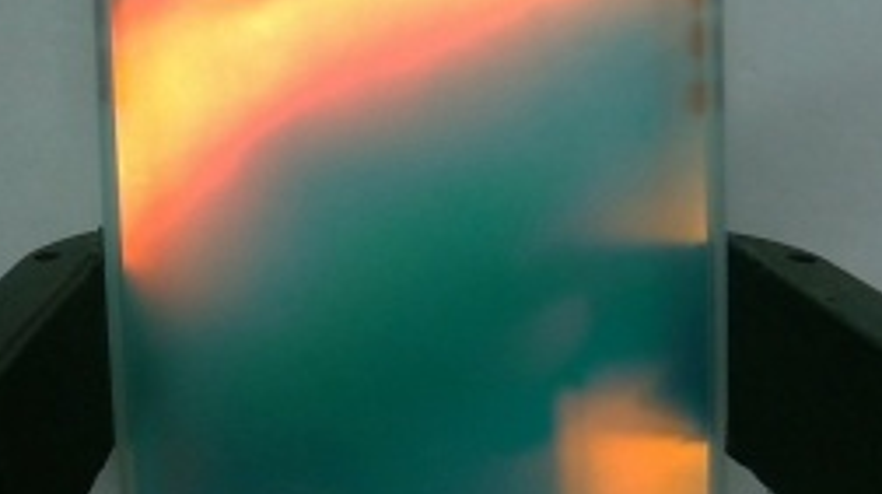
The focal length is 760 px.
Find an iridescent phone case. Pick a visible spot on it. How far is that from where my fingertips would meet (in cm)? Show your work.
Where the fingertips would meet: at (414, 271), depth ≈ 11.4 cm
Iridescent phone case: at (414, 236), depth ≈ 7.8 cm
Ahead = object depth − fingertip depth = 7.8 − 11.4 = -3.6 cm
Right of the fingertips ≈ -0.3 cm
Down from the fingertips ≈ -0.6 cm
Total distance = √(ahead² + right² + down²) = √((-3.6)² + (-0.3)² + (-0.6)²) = 3.7 cm
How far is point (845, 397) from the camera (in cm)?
7.3
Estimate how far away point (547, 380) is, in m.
0.076
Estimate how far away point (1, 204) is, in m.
0.123
